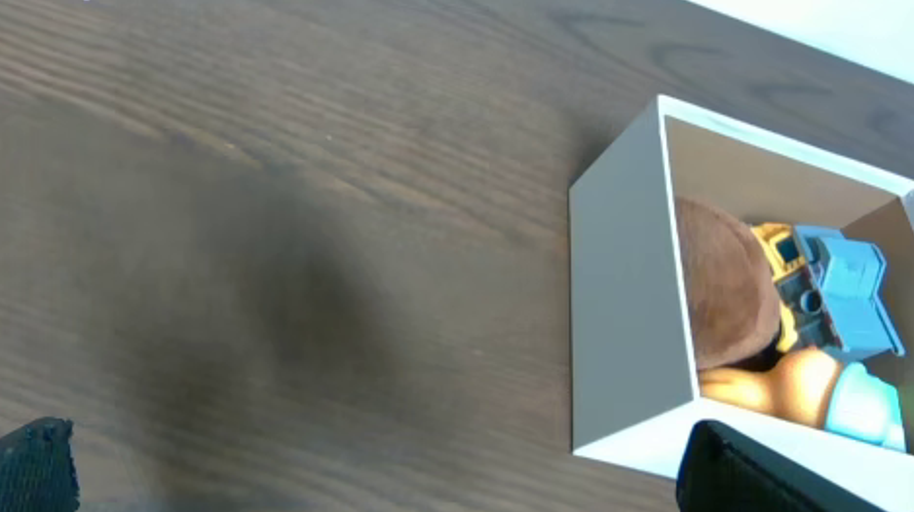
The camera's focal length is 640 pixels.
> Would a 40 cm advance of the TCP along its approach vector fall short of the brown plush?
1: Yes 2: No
2
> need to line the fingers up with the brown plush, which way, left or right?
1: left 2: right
2
